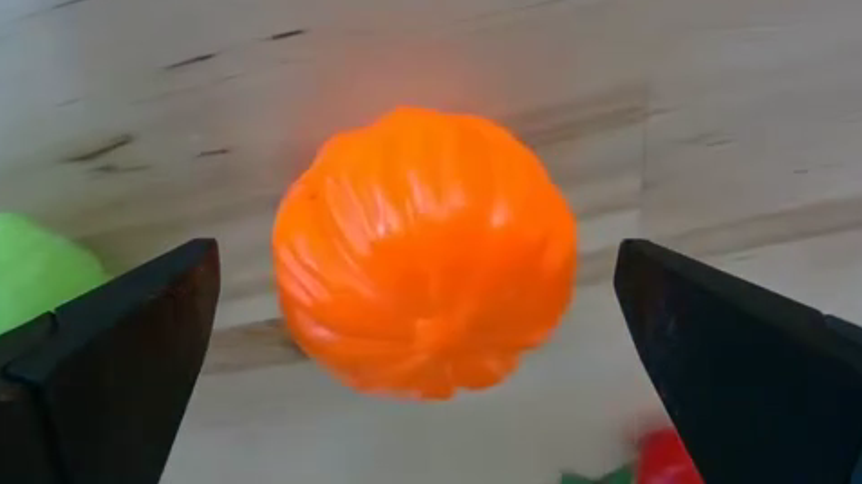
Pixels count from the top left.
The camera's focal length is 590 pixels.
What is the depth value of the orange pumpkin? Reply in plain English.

It's roughly 8.3 centimetres from the lens.

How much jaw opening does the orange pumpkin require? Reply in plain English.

My estimate is 4.8 centimetres.

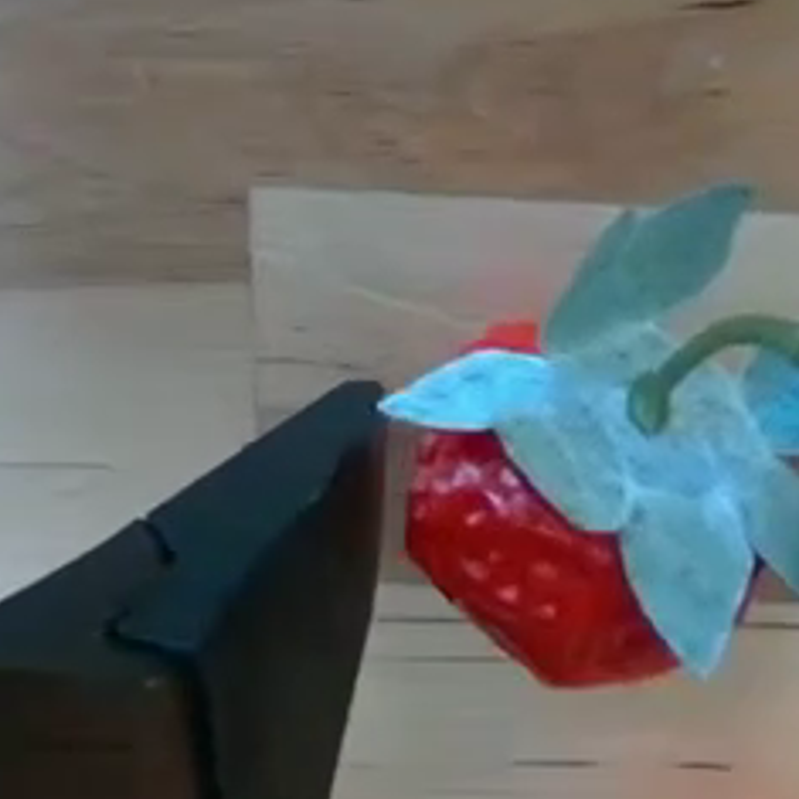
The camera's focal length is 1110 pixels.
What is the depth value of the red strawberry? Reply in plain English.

It's roughly 8.2 centimetres from the lens.

